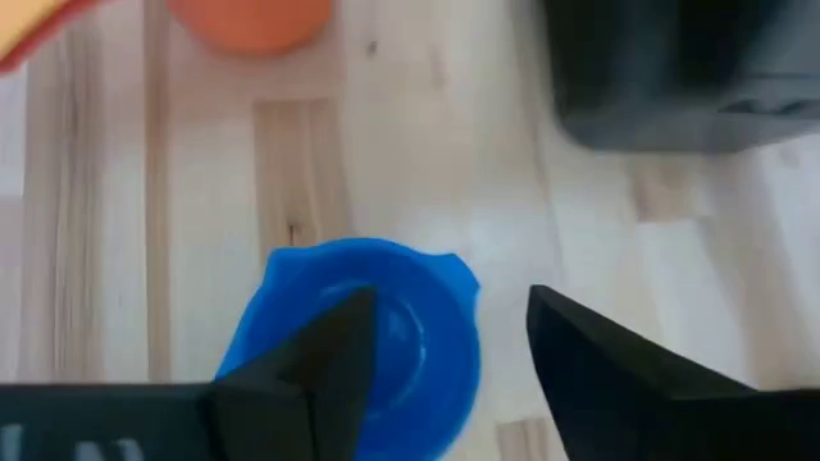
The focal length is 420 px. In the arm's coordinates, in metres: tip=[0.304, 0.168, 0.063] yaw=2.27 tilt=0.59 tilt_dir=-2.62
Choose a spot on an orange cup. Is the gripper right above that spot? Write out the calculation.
Orange cup: pixel (244, 26)
Where the gripper would land: (420, 313)
Gap right in the picture ≈ -0.076 m
Gap up in the picture ≈ 0.112 m
Picture right, in the arm's axes = (cos(yaw), sin(yaw)) = (cos(2.27), sin(2.27)) = (-0.644, 0.765)
Picture up, in the arm's axes = (-sin(yaw), cos(yaw)) = (-0.765, -0.644)
Move = gap right * picture right + gap up * picture up = -0.076 * (-0.644, 0.765) + 0.112 * (-0.765, -0.644) = (-0.037, -0.130) m
New position = tip + move = (0.304, 0.168) + (-0.037, -0.130) = (0.267, 0.038) m
Length of the move = sqrt((-0.037)^2 + (-0.130)^2) = 0.135 m
Lined up (within 0.02 m)? 0.135 >= 0.02, so no
